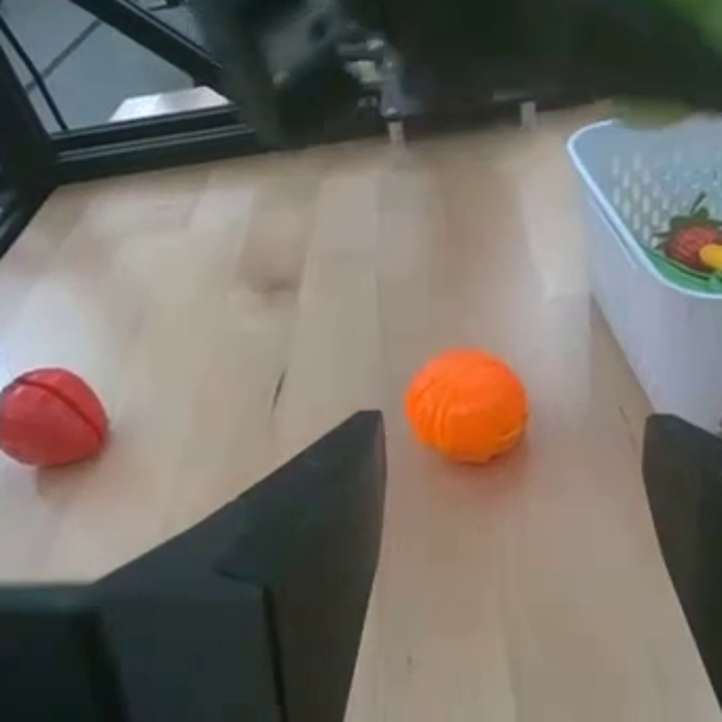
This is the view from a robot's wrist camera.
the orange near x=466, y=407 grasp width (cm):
5.1
